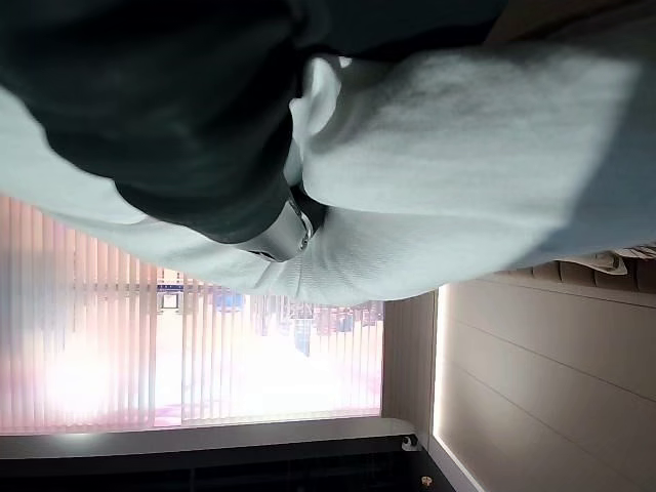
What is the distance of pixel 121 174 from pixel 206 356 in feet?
6.50

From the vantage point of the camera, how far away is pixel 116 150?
0.228ft

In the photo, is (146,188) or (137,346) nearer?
(146,188)

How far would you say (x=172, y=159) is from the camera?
0.233ft

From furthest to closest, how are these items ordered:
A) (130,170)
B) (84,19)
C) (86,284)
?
(86,284), (130,170), (84,19)

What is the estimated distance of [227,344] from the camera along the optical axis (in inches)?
75.12

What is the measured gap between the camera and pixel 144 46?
2.15 inches

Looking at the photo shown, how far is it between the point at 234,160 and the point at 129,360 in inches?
80.78

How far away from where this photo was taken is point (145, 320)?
1796 mm

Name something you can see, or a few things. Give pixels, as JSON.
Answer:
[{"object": "white cloth", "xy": [461, 174]}]

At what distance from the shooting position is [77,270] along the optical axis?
1701 mm

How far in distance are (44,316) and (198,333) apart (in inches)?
30.01

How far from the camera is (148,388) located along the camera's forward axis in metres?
1.81

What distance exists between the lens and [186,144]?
6.8 centimetres

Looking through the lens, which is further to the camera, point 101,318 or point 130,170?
point 101,318

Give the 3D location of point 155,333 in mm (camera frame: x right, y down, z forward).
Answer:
(-880, 409, 1812)

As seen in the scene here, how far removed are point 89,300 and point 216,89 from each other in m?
2.04

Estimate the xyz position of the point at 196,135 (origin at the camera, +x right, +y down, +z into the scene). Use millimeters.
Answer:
(-24, -26, 67)
